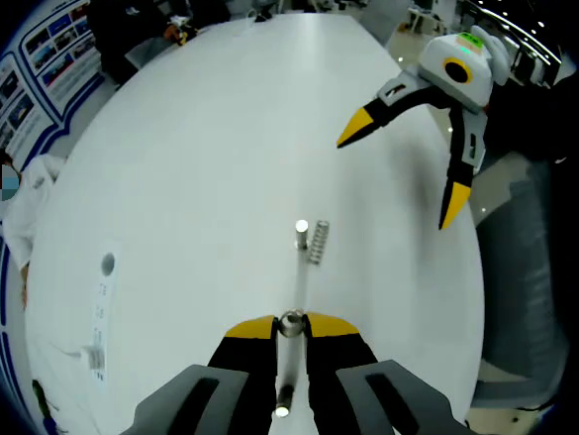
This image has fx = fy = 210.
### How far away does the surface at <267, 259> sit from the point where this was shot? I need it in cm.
The camera is 24.4 cm from the surface at <267, 259>.

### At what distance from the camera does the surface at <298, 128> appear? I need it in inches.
The camera is 13.1 in from the surface at <298, 128>.

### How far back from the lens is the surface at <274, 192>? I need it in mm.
282 mm from the camera.

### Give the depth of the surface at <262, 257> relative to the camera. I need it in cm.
Around 24.5 cm.

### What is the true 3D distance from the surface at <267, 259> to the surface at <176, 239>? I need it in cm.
Straight line: 13.4 cm.

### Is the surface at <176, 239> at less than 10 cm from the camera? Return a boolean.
false

